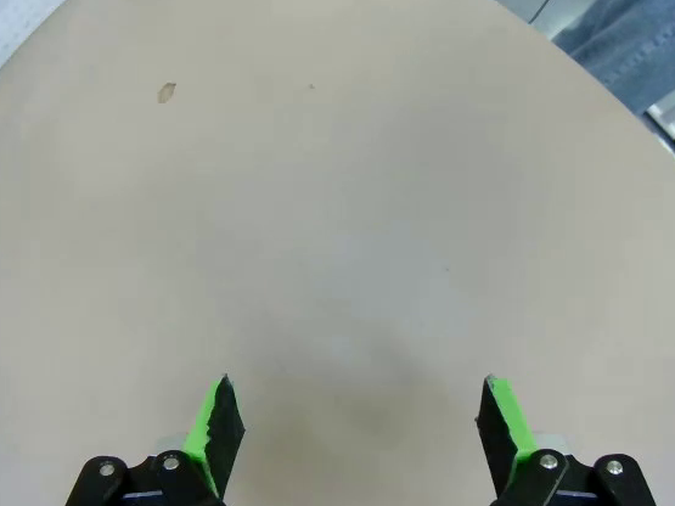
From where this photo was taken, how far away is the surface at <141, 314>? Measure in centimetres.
About 24.0 cm
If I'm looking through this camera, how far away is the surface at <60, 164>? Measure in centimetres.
About 25.1 cm
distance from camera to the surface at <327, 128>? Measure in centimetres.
About 27.3 cm
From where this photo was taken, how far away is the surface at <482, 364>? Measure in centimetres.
About 25.5 cm
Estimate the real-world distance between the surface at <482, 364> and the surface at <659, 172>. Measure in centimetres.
About 23.2 cm
